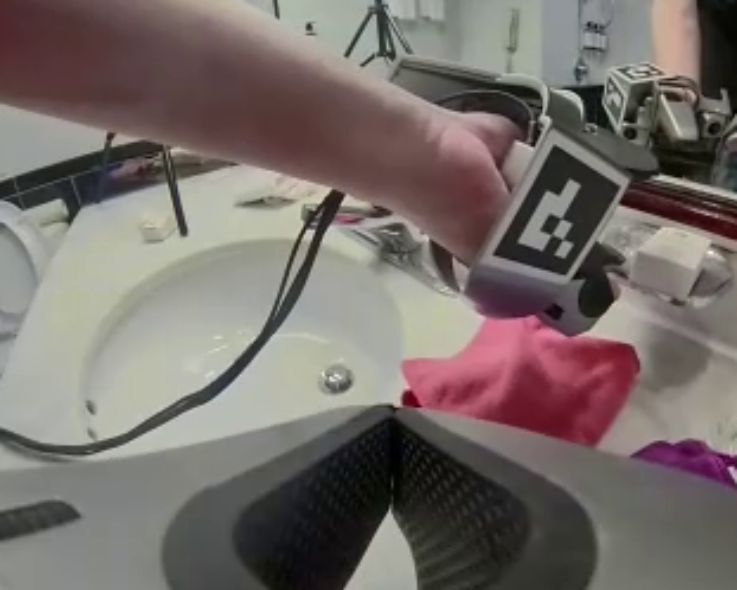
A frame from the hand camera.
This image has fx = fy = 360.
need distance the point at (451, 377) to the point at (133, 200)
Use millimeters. approx 943 mm
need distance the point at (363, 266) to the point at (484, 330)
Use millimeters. approx 193 mm
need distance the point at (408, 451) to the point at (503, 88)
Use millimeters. approx 167 mm
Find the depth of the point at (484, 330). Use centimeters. Roughly 30.8 cm from the viewpoint.
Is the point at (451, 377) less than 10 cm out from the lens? No
